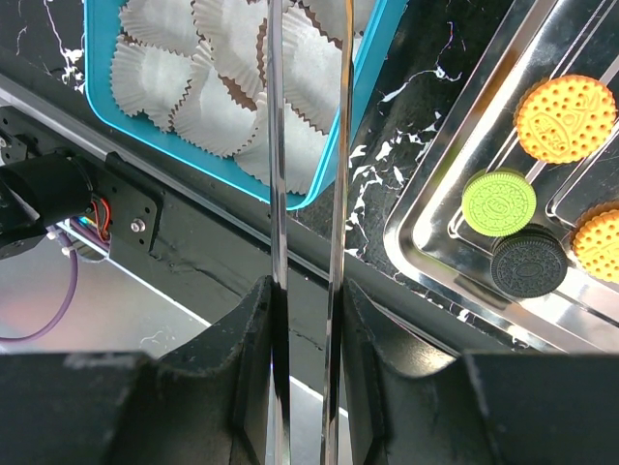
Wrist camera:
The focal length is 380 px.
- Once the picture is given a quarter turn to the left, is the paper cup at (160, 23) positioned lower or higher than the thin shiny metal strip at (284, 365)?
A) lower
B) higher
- A) lower
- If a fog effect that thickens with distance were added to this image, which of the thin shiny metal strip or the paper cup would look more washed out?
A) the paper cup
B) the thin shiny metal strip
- A) the paper cup
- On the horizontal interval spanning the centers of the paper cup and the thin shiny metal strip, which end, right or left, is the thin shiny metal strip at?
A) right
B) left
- A) right
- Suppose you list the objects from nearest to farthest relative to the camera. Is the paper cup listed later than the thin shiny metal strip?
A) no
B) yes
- B) yes
